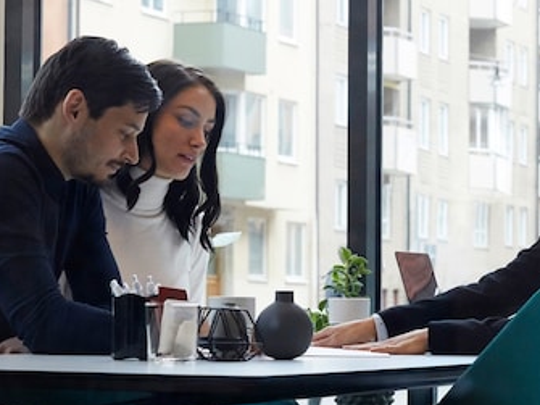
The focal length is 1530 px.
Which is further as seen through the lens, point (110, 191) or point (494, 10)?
point (110, 191)

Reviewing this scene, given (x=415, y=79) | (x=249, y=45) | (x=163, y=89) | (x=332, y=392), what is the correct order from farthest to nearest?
(x=249, y=45) > (x=163, y=89) > (x=415, y=79) > (x=332, y=392)

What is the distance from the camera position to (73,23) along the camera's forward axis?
457 centimetres

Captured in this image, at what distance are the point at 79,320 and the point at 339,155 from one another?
1358 mm

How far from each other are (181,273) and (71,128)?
2.84 ft

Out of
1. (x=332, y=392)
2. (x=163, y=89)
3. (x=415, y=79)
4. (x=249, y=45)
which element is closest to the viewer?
(x=332, y=392)

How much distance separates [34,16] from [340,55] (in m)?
1.55

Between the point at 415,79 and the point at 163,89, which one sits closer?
the point at 415,79

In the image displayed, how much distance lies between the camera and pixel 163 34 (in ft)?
13.5

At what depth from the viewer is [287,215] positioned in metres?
3.91

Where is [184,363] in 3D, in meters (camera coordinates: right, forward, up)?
(-0.12, 2.12, -0.22)

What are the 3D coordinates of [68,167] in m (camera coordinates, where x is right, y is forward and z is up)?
(-0.34, 2.67, 0.06)

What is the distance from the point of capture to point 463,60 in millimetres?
2249

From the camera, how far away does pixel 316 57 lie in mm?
3736

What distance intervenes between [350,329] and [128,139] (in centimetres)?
66

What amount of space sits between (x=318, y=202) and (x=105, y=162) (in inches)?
45.5

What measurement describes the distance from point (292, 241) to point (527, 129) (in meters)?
1.52

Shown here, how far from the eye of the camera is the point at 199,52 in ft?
13.4

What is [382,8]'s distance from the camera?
2.71 metres

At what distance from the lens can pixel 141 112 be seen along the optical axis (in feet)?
8.93

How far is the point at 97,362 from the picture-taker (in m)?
2.12

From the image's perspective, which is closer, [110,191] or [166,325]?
[166,325]

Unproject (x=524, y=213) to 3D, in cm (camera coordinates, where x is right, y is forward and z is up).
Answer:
(39, 233, -2)
